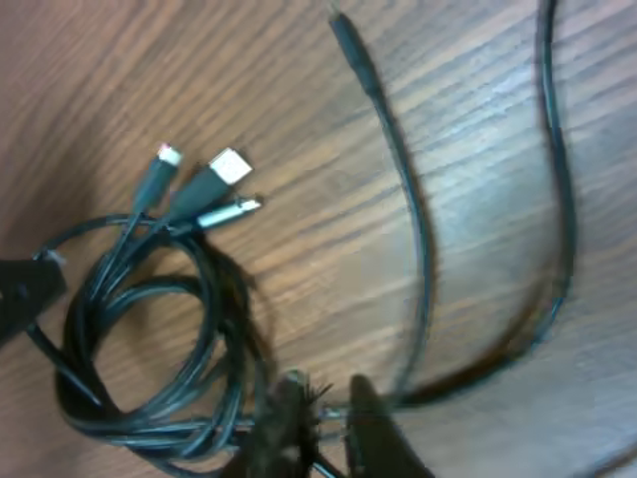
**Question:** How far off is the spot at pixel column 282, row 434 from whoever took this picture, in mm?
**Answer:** 65

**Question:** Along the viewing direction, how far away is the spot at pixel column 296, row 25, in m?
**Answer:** 0.187

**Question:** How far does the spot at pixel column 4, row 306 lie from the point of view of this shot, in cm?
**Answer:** 16.8

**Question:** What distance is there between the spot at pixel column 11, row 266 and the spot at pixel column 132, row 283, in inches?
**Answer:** 2.7

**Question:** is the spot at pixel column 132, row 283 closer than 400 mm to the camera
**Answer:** yes

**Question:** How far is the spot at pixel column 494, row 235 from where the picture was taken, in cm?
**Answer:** 15.8

